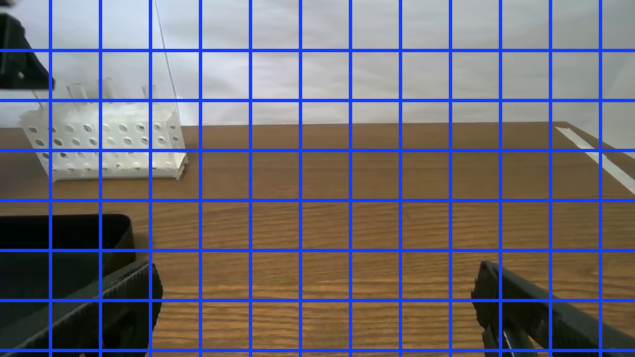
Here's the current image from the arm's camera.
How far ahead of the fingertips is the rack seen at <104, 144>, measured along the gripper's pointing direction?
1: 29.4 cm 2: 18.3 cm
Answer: 1
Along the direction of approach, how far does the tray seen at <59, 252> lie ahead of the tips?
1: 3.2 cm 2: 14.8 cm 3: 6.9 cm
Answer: 2
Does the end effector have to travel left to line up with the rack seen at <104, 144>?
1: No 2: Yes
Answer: 2
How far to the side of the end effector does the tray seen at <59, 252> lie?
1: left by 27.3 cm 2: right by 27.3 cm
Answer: 1
